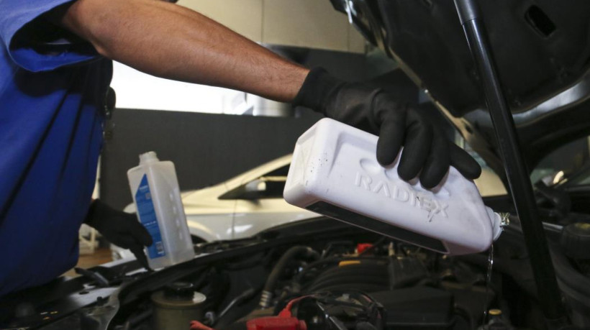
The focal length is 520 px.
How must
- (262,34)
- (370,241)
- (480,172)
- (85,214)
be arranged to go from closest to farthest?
(480,172)
(85,214)
(370,241)
(262,34)

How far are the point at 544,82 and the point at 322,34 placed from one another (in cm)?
497

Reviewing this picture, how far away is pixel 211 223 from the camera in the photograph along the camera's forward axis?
3.52 meters

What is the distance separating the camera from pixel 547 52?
0.93 metres

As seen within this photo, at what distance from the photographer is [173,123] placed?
6250mm

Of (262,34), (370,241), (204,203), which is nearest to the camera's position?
(370,241)

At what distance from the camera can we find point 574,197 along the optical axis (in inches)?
50.4

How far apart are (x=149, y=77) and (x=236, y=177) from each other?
7.29 feet

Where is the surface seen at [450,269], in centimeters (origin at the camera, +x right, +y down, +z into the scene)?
(35, 24, 118)

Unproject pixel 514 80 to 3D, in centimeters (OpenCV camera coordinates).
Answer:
(43, -16, 102)

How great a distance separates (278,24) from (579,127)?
473 cm

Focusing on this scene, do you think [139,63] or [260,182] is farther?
[260,182]

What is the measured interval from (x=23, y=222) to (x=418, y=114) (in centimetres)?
75

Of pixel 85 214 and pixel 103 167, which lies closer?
pixel 85 214

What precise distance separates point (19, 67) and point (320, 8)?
4952mm

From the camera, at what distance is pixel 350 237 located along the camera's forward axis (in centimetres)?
158

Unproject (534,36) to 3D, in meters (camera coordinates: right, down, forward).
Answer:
(0.41, -0.22, 0.91)

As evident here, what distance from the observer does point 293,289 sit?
3.84ft

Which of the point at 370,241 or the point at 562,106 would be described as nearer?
the point at 562,106

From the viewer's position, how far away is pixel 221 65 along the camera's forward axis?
68 centimetres

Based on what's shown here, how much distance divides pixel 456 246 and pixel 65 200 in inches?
30.0

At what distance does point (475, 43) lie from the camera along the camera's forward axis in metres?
0.61

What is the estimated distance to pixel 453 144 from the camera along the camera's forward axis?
68cm
